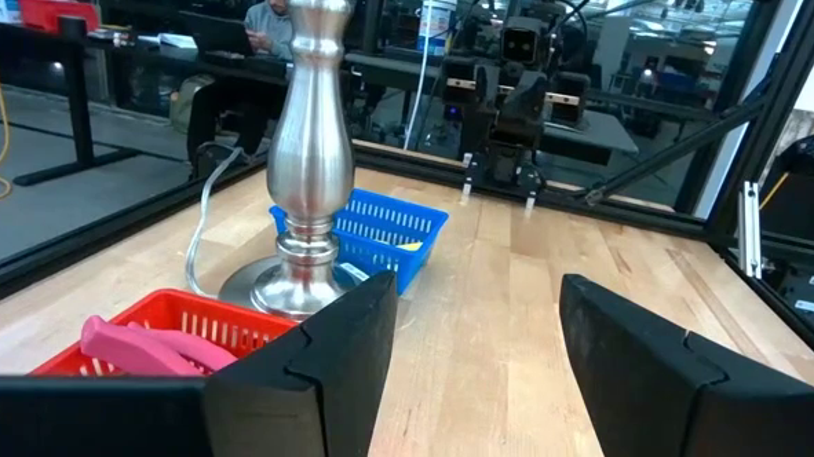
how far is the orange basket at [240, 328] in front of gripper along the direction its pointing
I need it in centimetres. Still 14.1 centimetres.
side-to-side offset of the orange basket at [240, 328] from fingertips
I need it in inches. Close to 5.2 inches left.
